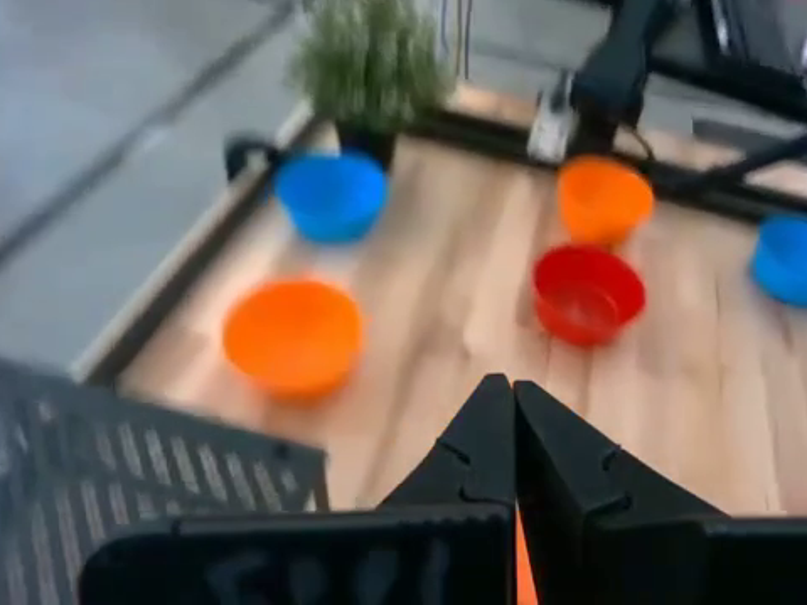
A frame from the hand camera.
which of the central red bowl at x=588, y=285 and the orange mini bowl at x=292, y=326 does the camera see from farther away
A) the central red bowl B) the orange mini bowl
A)

For a two-finger grasp, how wide is the orange mini bowl at x=292, y=326?
A) 11 cm B) 5 cm
A)

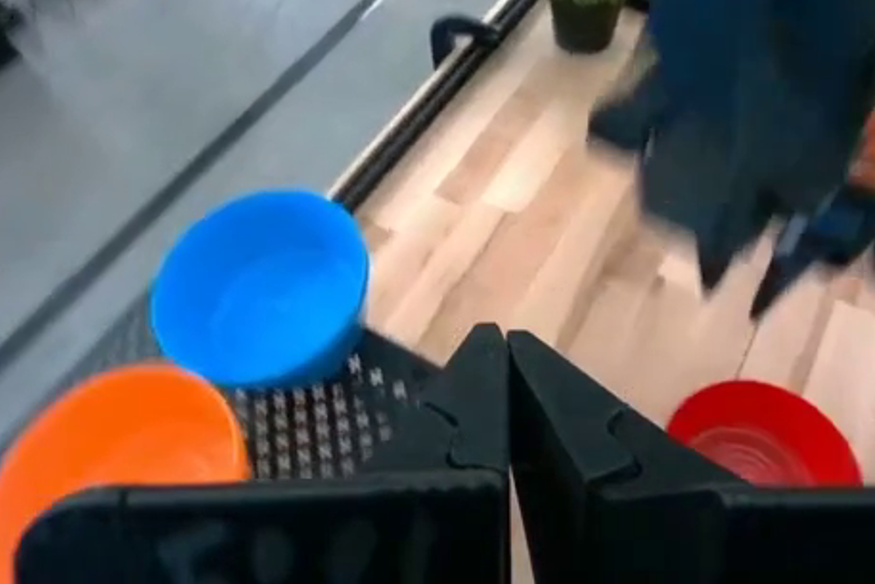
which of the orange mini bowl at x=140, y=429 and the blue mini bowl at x=265, y=269 does the camera see from farther away
A) the orange mini bowl B) the blue mini bowl
B)

For a two-finger grasp, how wide is the blue mini bowl at x=265, y=269?
A) 24 cm B) 12 cm
B)

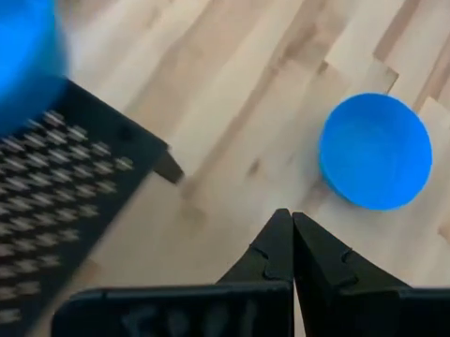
For a two-finger grasp, how wide is the blue bowl at x=375, y=153?
A) 12 cm B) 6 cm C) 4 cm
A)

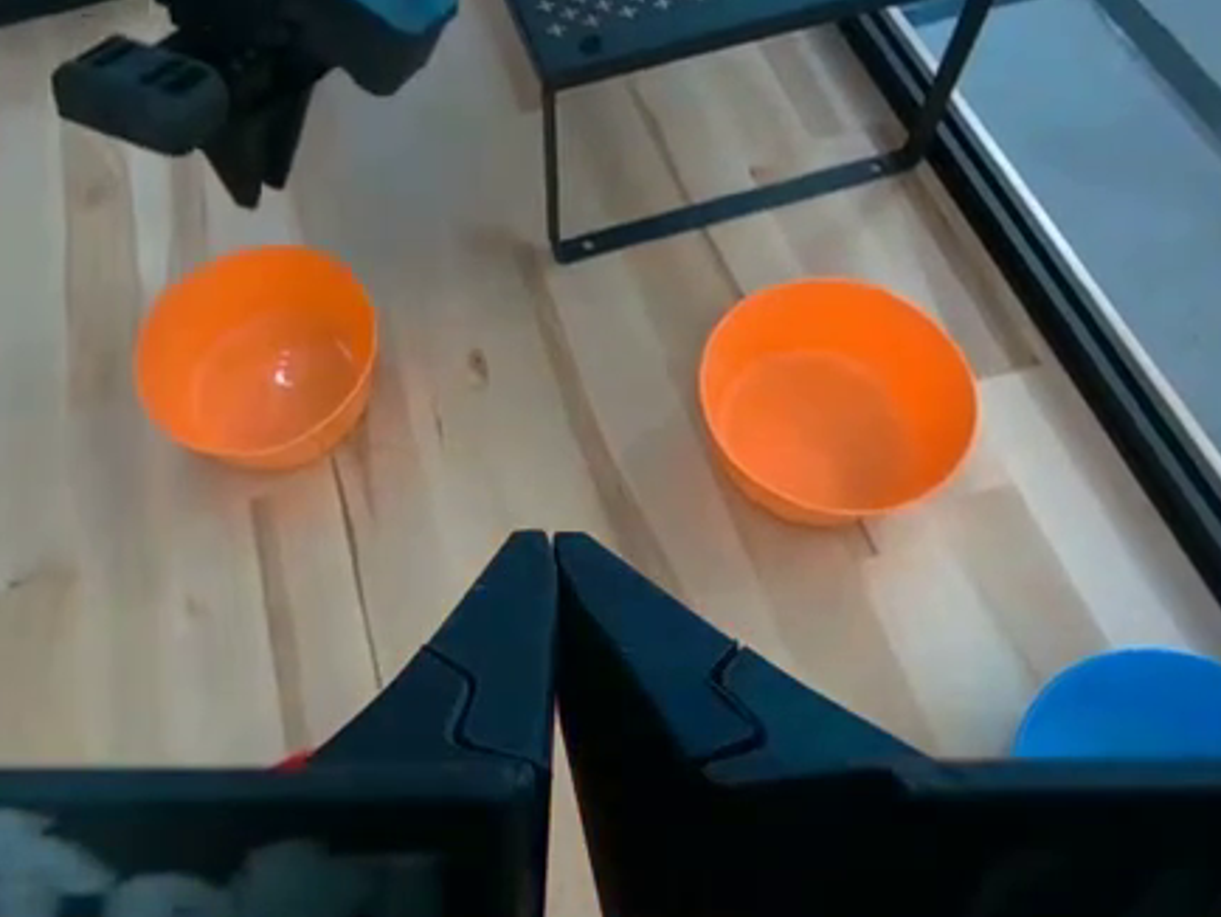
For a two-finger grasp, how wide is the orange bowl at x=839, y=406?
A) 12 cm B) 3 cm C) 1 cm D) 6 cm
A)

